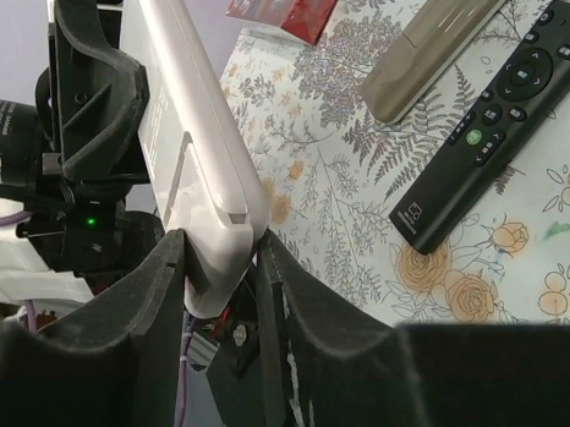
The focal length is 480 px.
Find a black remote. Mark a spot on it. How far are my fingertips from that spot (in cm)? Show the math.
Where the fingertips would meet: pixel (223, 242), depth ~ 14.9 cm
Black remote: pixel (565, 40), depth ~ 23.7 cm
Forward = object depth - fingertip depth = 23.7 - 14.9 = 8.8 cm
Right of the fingertips ~ 17.0 cm
Down from the fingertips ~ -8.9 cm
Distance = sqrt(forward**2 + right**2 + down**2) = sqrt(8.8**2 + 17.0**2 + (-8.9)**2) = 21.1 cm
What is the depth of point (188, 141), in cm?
13.9
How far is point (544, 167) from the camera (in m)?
0.243
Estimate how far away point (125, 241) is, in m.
0.418
